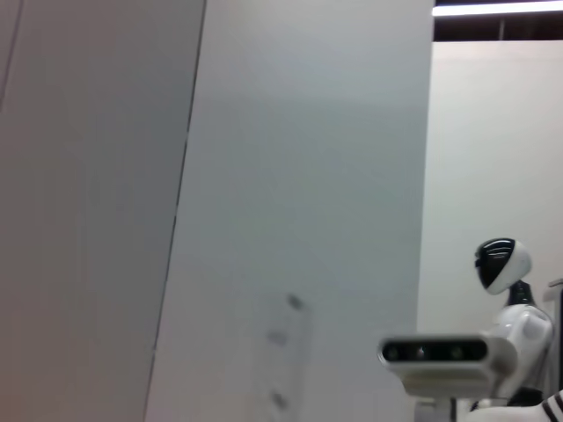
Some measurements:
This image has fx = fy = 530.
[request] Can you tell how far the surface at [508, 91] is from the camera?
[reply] 270.1 centimetres
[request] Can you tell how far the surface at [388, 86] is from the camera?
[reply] 86.0 centimetres
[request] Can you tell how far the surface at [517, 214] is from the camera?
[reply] 255.0 centimetres
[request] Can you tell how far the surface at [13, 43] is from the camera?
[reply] 55.0 centimetres
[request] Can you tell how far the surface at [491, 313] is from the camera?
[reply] 247.2 centimetres
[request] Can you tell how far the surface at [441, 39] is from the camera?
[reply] 328.5 centimetres
